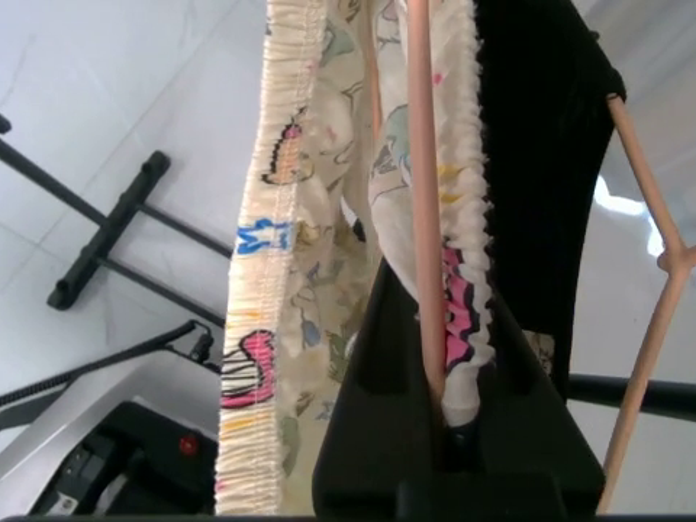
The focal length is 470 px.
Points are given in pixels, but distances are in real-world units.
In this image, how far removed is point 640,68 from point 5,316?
55.65 inches

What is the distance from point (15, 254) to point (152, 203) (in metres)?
0.302

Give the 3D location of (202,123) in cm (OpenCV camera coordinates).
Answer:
(-35.6, -33.7, 117.7)

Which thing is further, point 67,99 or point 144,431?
point 67,99

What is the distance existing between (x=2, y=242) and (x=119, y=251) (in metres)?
0.239

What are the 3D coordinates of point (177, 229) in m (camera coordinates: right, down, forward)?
(-0.392, -0.072, 1.115)

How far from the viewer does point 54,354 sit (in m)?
1.046

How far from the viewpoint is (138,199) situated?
1111 mm

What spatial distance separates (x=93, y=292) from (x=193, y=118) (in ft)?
1.542

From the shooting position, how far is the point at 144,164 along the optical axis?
1114 millimetres

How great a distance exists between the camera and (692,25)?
731 millimetres

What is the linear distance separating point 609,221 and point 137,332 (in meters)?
1.246

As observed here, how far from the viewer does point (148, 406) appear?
83.3 cm

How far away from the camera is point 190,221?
1.128m

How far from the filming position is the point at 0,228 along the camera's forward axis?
1079 mm

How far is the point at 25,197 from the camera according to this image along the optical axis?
3.595 ft

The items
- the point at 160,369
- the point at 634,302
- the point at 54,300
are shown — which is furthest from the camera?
the point at 634,302

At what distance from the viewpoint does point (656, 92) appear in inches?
35.92

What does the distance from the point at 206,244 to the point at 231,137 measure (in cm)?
27.8

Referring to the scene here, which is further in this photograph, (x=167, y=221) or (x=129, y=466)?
(x=167, y=221)

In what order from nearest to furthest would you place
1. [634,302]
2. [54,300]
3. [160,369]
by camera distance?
[160,369] < [54,300] < [634,302]

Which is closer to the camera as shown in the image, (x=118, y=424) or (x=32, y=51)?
(x=118, y=424)

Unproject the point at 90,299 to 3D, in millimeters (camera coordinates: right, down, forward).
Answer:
(-566, 85, 1075)
